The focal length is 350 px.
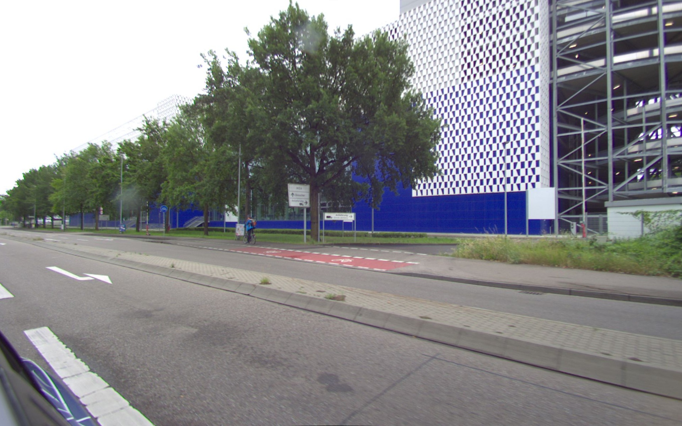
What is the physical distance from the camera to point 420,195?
45531mm

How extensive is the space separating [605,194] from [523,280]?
136 feet

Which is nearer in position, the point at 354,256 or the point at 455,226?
the point at 354,256

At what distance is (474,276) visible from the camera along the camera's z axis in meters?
10.4

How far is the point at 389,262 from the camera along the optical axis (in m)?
14.1

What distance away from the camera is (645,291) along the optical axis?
7.86 metres

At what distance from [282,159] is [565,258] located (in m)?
16.6

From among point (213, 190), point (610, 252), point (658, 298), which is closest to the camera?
point (658, 298)

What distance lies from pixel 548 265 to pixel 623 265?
1954 millimetres

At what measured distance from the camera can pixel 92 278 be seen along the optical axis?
30.7 feet

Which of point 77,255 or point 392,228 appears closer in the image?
point 77,255

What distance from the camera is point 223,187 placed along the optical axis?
34.0 metres

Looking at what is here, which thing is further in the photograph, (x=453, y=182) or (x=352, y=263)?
(x=453, y=182)

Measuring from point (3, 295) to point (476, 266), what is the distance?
12.7 meters

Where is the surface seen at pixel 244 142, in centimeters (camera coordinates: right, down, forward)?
(-513, -381, 1996)

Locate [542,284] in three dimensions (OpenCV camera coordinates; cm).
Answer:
(510, 174, 876)

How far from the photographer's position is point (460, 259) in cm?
1421

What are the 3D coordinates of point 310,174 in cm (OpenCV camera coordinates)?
(-174, -257, 2484)

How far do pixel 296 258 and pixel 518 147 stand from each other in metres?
32.1

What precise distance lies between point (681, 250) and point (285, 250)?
16.6m

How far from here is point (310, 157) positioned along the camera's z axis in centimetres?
2470

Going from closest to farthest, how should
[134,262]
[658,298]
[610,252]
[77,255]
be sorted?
[658,298] < [134,262] < [610,252] < [77,255]

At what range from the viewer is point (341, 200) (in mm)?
32600
